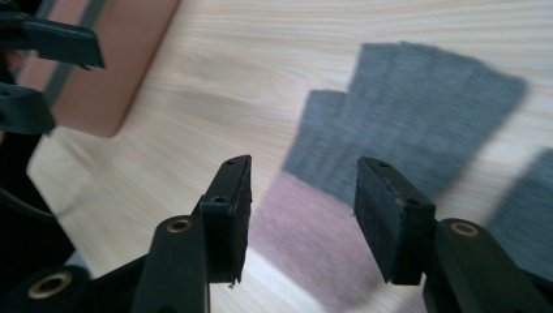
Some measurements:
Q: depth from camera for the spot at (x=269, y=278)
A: 18.8 centimeters
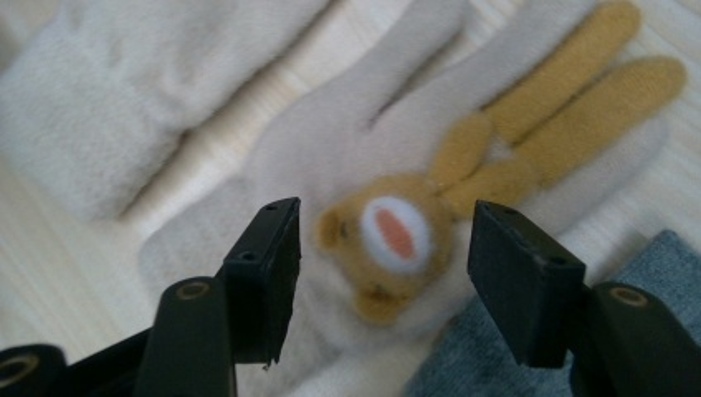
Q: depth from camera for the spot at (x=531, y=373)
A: 11.4 centimeters
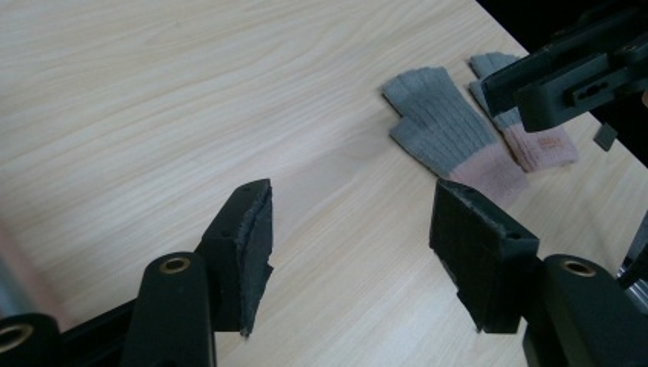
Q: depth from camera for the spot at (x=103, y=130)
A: 23.2 centimeters
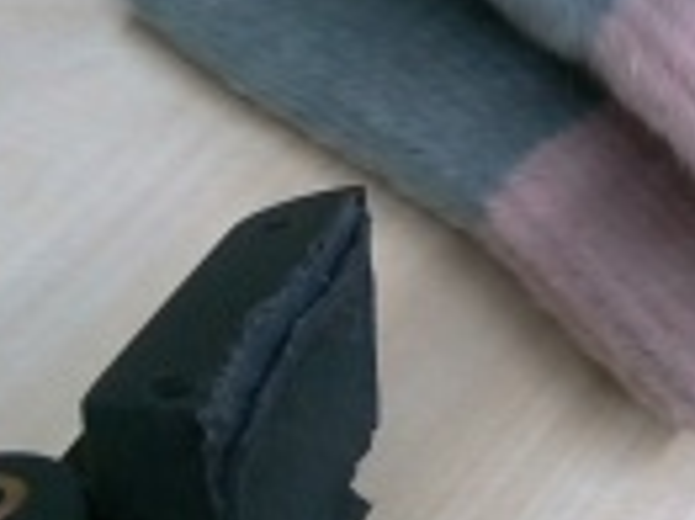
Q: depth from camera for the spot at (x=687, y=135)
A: 14.9 centimeters
